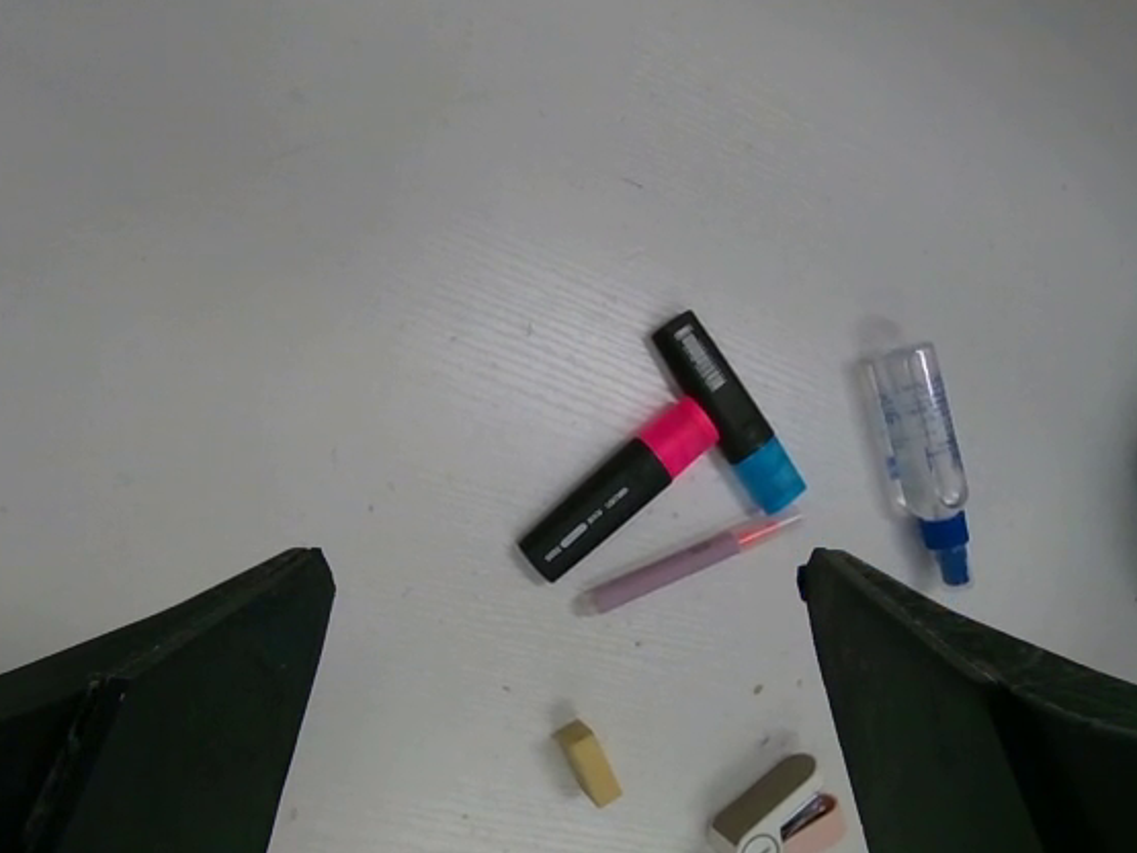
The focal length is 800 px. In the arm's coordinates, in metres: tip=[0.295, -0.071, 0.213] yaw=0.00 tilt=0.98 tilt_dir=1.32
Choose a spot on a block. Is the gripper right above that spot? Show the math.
Block: pixel (576, 739)
Where the gripper would land: (417, 536)
Offset right in the picture: about 0.066 m
Offset up in the picture: about -0.089 m
Picture right, in the arm's axes = (cos(yaw), sin(yaw)) = (cos(0.00), sin(0.00)) = (1.000, 0.000)
Picture up, in the arm's axes = (-sin(yaw), cos(yaw)) = (0.000, 1.000)
Move = offset right * picture right + offset up * picture up = 0.066 * (1.000, 0.000) + (-0.089) * (0.000, 1.000) = (0.066, -0.089) m
Goal = tip + move = (0.295, -0.071) + (0.066, -0.089) = (0.361, -0.160) m
Length of the move = sqrt(0.066^2 + (-0.089)^2) = 0.111 m
Lined up (within 0.02 m)? 0.111 >= 0.02, so no
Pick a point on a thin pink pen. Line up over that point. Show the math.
Thin pink pen: pixel (736, 540)
Where the gripper would land: (417, 536)
Offset right in the picture: about 0.152 m
Offset up in the picture: about -0.005 m
Picture right, in the arm's axes = (cos(yaw), sin(yaw)) = (cos(0.00), sin(0.00)) = (1.000, 0.000)
Picture up, in the arm's axes = (-sin(yaw), cos(yaw)) = (0.000, 1.000)
Move = offset right * picture right + offset up * picture up = 0.152 * (1.000, 0.000) + (-0.005) * (0.000, 1.000) = (0.152, -0.005) m
Goal = tip + move = (0.295, -0.071) + (0.152, -0.005) = (0.447, -0.076) m
Length of the move = sqrt(0.152^2 + (-0.005)^2) = 0.152 m
Already lined up (within 0.02 m)? 0.152 >= 0.02, so no
